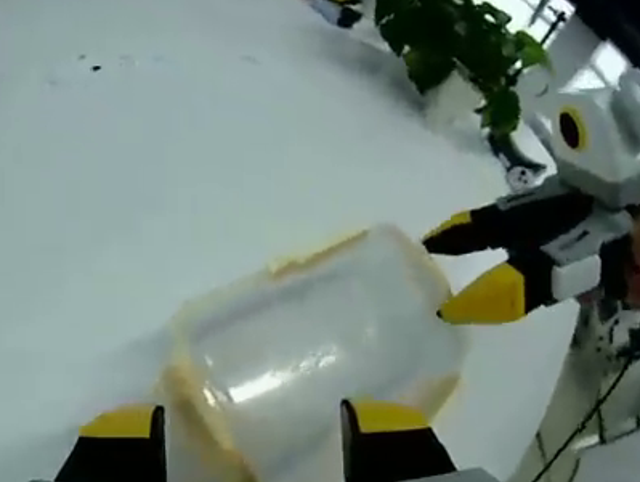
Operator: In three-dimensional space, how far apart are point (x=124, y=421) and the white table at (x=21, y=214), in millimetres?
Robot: about 186mm
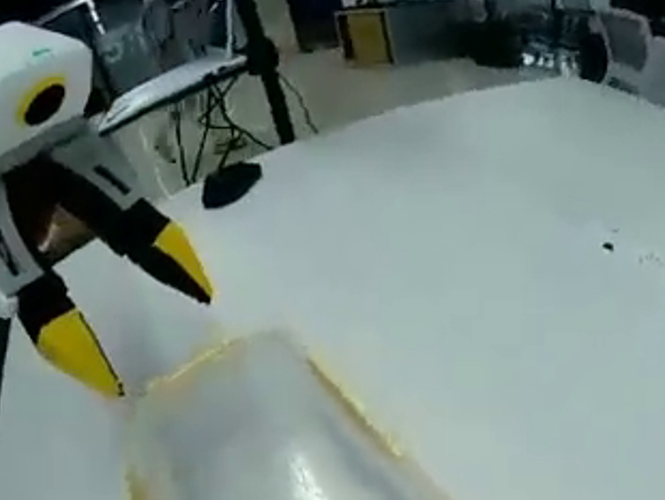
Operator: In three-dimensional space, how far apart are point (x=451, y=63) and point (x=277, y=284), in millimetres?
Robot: about 4408mm
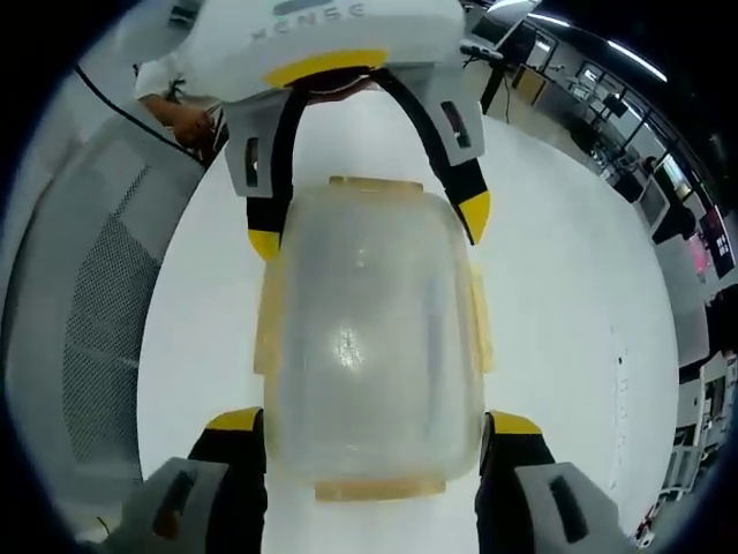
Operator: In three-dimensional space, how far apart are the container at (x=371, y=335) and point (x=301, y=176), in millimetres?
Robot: about 194mm
